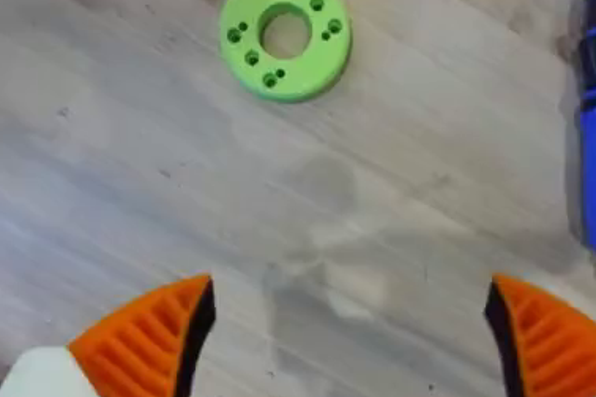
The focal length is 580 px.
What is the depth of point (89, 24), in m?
0.419
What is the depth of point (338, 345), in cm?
43.6
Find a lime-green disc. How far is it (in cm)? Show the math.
Location: (294, 79)
Endpoints: (221, 47), (350, 47)
Apparent span = 350 − 221 = 129 px
Physical span ≈ 9.0 cm
Distance = focal length × physical span ÷ apparent span = 580 × 9.0 ÷ 129 = 40.5 cm
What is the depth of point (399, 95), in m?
0.423
